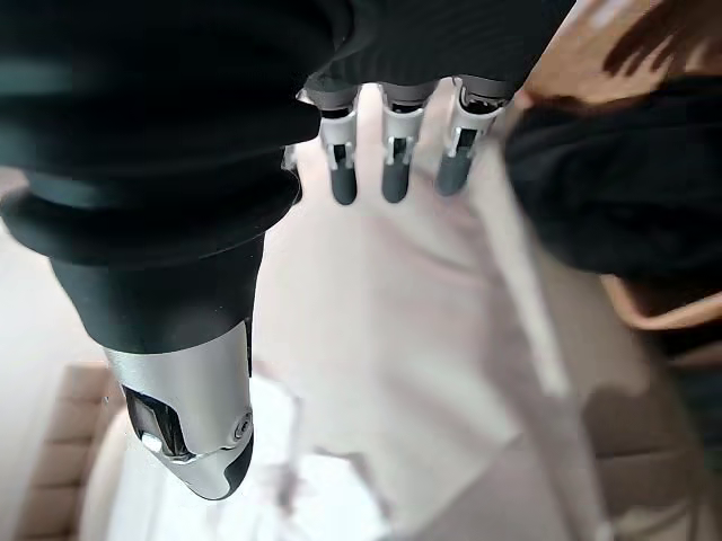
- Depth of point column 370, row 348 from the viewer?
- 35.7 cm
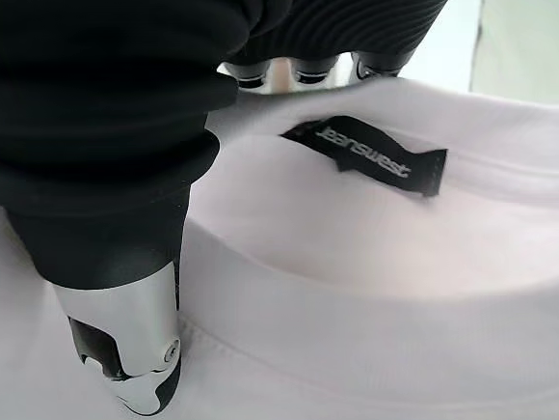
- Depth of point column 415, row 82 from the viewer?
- 14.0 cm
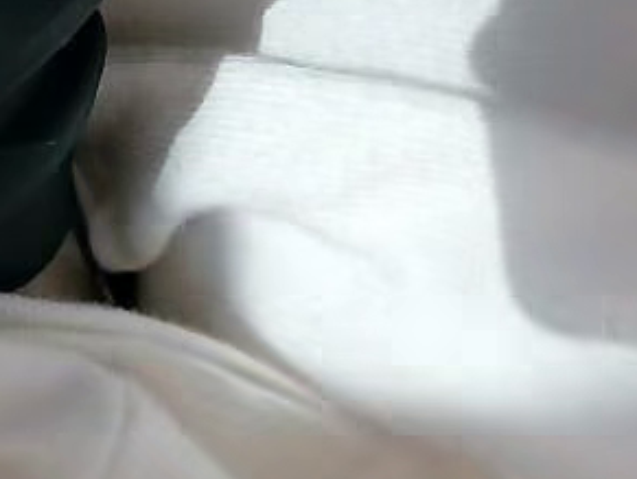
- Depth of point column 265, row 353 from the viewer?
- 9.4 cm
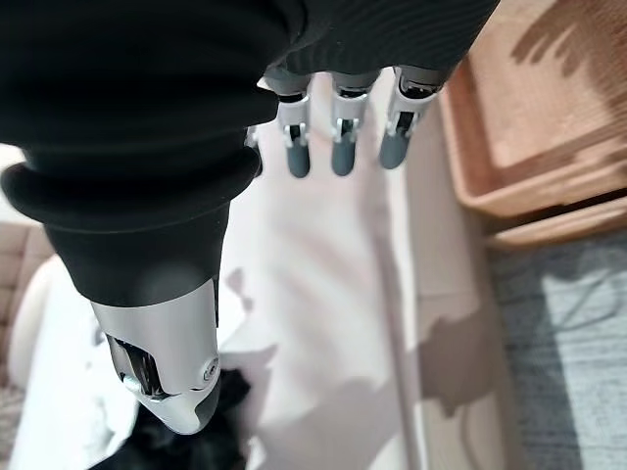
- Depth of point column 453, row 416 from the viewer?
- 36.3 cm
